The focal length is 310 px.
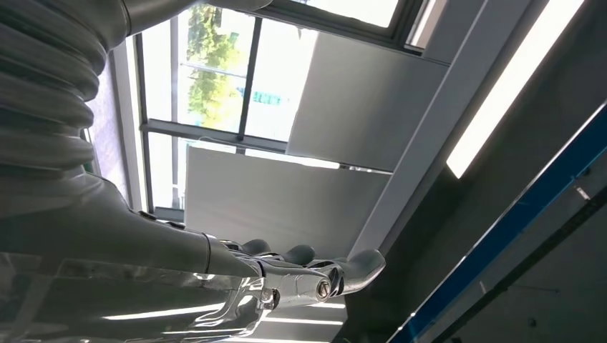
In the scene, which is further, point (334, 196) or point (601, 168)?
point (334, 196)

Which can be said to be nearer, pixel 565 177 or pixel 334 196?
pixel 565 177

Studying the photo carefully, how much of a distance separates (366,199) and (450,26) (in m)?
1.285

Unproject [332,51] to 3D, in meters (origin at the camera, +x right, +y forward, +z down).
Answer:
(0.181, 1.860, -0.755)

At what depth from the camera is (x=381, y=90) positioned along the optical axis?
2.009 metres

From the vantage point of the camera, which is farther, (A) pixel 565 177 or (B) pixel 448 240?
(B) pixel 448 240

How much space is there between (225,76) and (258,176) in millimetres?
709

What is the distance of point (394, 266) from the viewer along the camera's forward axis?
250.1 cm

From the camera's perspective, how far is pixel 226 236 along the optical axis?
2.458 m

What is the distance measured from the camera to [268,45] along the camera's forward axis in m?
1.897

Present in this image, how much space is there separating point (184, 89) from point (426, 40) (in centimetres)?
158.6

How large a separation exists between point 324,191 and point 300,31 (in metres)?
1.114

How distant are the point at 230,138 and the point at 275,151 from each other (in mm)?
332

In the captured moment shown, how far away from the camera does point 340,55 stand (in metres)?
1.877

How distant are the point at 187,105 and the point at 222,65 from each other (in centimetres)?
38.4

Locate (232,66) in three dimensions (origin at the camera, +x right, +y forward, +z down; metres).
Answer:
(-0.450, 1.968, -0.698)

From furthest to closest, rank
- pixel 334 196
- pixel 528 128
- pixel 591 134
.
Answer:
pixel 334 196 → pixel 528 128 → pixel 591 134

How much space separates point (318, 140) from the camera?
216.1 centimetres

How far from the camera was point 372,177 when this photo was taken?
2.307 m

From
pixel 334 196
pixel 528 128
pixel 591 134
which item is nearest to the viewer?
pixel 591 134

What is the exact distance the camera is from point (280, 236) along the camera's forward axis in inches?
98.93

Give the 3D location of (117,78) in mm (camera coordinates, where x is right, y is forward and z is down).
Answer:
(-1007, 1666, -528)

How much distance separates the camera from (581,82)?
1.447 metres
